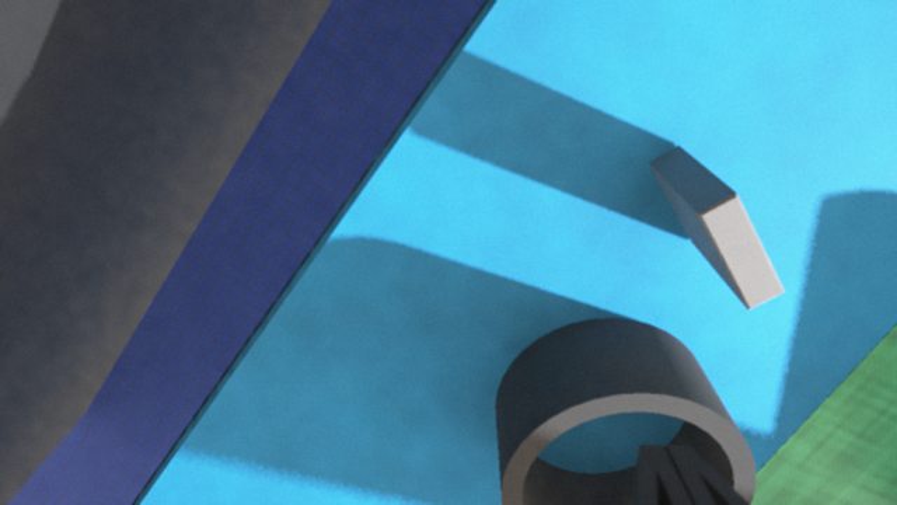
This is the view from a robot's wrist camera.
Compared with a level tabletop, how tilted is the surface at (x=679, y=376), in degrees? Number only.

90

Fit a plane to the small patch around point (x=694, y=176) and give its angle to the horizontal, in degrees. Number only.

90

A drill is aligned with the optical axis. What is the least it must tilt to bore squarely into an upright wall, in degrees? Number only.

65

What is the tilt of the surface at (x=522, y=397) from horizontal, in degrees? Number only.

90

